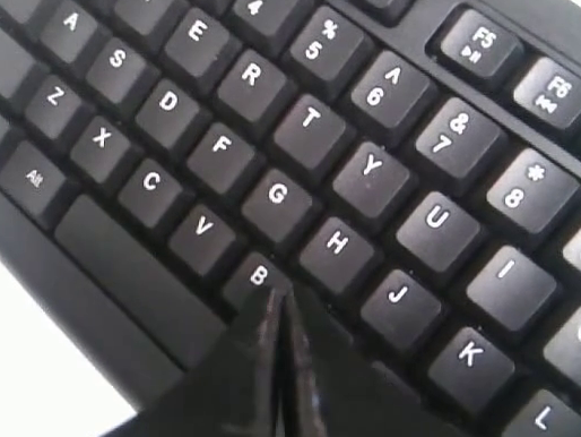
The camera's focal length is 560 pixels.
Range to the spot at pixel 505,157?
Options: 0.13 meters | 0.06 meters
0.13 meters
Give the depth of the spot at pixel 357,290 relative to the camera.
Options: 0.13 meters | 0.03 meters | 0.07 meters | 0.02 meters
0.13 meters
Let me check the distance from the spot at pixel 503,260 to the spot at pixel 367,317.
Options: 0.02 meters | 0.03 meters | 0.01 meters | 0.06 meters
0.03 meters
Which of these is closer to the viewer: the spot at pixel 154,290 or the spot at pixel 503,260?
Options: the spot at pixel 503,260 | the spot at pixel 154,290
the spot at pixel 503,260
Where along the depth axis is the spot at pixel 323,290, counting from the camera?
Options: 0.14 meters | 0.08 meters
0.14 meters
